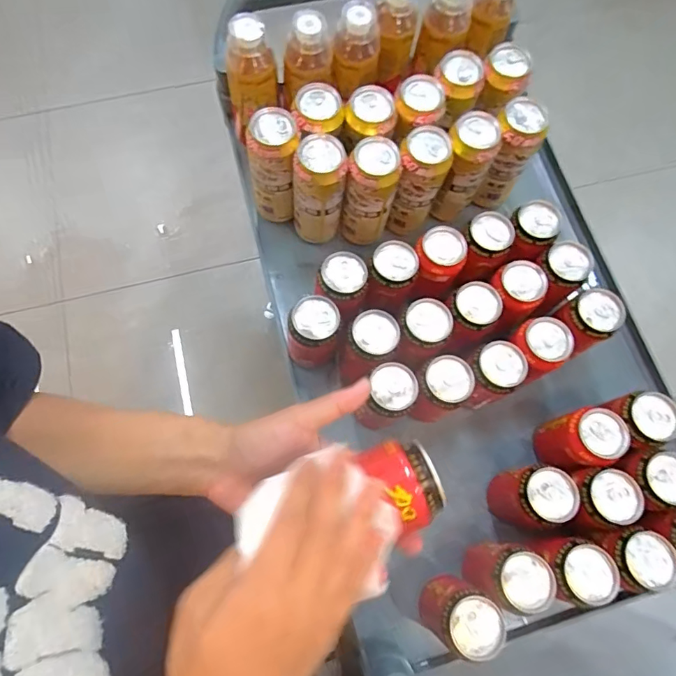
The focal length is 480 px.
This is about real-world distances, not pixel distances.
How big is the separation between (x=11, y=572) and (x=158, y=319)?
150.0 centimetres

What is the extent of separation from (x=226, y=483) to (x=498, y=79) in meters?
0.576

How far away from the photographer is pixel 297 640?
0.277m

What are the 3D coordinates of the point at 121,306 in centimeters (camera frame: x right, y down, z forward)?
(-73.7, -10.8, 162.9)

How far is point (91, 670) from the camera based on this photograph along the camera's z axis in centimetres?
28.2

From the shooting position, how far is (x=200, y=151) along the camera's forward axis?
5.482ft

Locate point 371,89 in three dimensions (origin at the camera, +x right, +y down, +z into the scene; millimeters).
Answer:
(41, -301, 578)

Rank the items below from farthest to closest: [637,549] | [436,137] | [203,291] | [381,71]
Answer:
[203,291], [381,71], [436,137], [637,549]

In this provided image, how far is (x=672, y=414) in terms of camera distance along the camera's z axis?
0.526 m

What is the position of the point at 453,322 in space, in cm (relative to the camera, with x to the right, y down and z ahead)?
(13.6, -1.8, 56.2)

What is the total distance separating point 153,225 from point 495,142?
1.455 metres

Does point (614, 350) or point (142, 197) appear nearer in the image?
point (614, 350)

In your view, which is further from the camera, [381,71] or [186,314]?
[186,314]

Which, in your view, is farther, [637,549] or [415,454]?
[637,549]

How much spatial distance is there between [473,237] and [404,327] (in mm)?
151

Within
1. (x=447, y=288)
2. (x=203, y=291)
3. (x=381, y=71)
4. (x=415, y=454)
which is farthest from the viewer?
(x=203, y=291)

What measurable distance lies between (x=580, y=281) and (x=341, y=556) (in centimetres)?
45.8

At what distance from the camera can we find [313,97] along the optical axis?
23.04 inches

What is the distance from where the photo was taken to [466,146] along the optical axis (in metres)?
0.584

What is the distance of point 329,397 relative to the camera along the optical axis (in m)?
0.363

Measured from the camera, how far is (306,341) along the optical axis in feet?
1.793

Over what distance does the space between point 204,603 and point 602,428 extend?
44.9 centimetres

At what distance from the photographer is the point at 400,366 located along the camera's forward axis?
0.544 metres
